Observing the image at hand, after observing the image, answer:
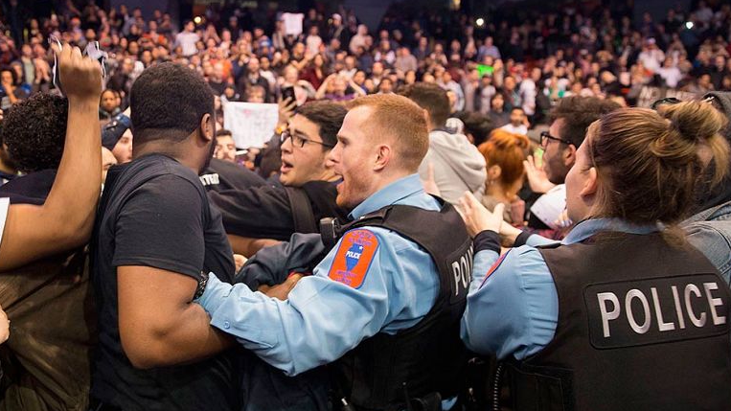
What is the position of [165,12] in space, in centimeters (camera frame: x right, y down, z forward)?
(-572, -550, 2020)

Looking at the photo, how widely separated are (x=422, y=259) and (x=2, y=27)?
1601 cm

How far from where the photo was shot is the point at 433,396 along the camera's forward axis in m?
2.11

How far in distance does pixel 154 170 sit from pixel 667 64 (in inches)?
717

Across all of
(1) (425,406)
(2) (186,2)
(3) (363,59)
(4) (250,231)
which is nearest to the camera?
(1) (425,406)

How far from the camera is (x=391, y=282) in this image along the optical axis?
1.97m

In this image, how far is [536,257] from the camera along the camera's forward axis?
1.81m

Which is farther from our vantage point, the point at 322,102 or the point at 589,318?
the point at 322,102

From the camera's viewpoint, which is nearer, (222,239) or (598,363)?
(598,363)

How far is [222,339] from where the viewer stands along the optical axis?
74.4 inches

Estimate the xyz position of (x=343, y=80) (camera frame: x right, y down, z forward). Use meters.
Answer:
(-0.43, -2.45, 13.92)

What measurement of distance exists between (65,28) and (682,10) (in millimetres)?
17519

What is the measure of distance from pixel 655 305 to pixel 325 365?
0.95 metres

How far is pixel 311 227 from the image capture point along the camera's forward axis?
3.00 m

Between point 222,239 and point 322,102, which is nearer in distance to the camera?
point 222,239

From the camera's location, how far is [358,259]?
1937 millimetres

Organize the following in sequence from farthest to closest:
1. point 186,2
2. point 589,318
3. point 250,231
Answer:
point 186,2 > point 250,231 > point 589,318

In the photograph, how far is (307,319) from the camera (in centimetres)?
186

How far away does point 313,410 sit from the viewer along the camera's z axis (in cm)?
209

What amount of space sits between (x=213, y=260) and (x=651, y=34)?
838 inches

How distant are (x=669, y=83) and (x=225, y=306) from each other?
1780 centimetres

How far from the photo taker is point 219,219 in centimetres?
210

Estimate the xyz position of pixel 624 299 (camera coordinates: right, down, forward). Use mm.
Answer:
(641, 233, 1763)
